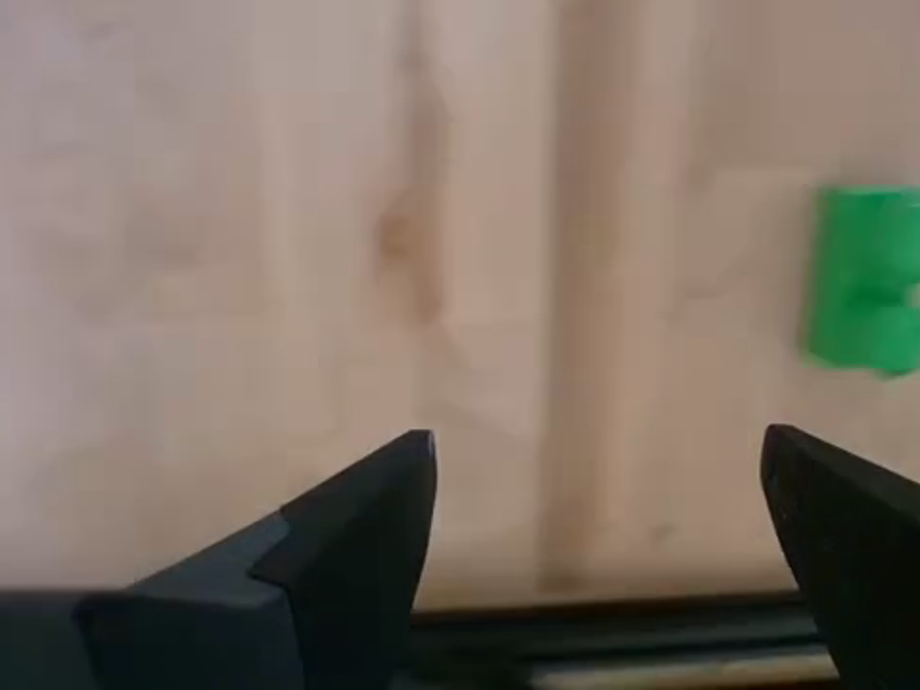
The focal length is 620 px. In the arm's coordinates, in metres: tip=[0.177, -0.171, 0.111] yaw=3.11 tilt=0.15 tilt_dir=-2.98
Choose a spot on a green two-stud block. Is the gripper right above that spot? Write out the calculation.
Green two-stud block: at (888, 227)
Where the gripper would land: (516, 298)
Error right in the picture ≈ 0.127 m
Error up in the picture ≈ 0.026 m
Picture right, in the arm's axes = (cos(yaw), sin(yaw)) = (cos(3.11), sin(3.11)) = (-1.000, 0.032)
Picture up, in the arm's axes = (-sin(yaw), cos(yaw)) = (-0.032, -1.000)
Move = error right × picture right + error up × picture up = 0.127 × (-1.000, 0.032) + 0.026 × (-0.032, -1.000) = (-0.128, -0.022) m
Target = tip + move = (0.177, -0.171) + (-0.128, -0.022) = (0.049, -0.193) m
Distance to move = √((-0.128)² + (-0.022)²) = 0.130 m
Lined up (within 0.02 m)? 0.130 ≥ 0.02, so no
